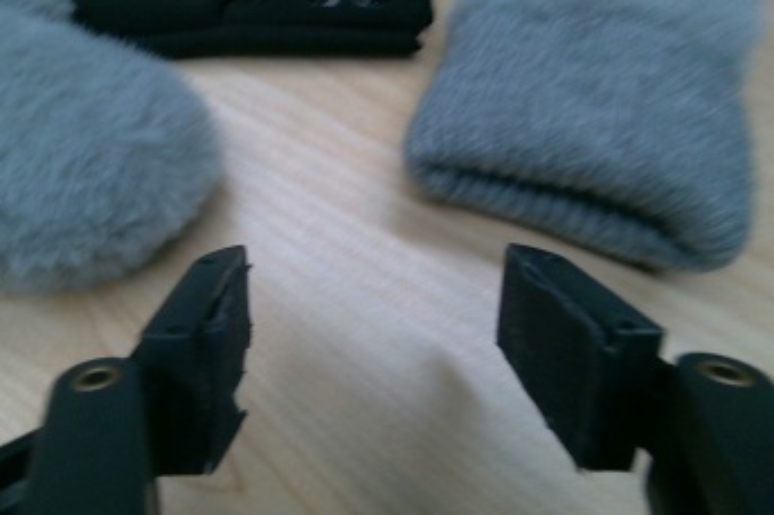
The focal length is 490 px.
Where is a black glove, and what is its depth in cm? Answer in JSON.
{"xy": [262, 10], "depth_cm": 16.5}
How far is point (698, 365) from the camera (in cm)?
6.3
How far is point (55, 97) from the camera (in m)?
0.111
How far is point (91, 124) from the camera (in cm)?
11.0
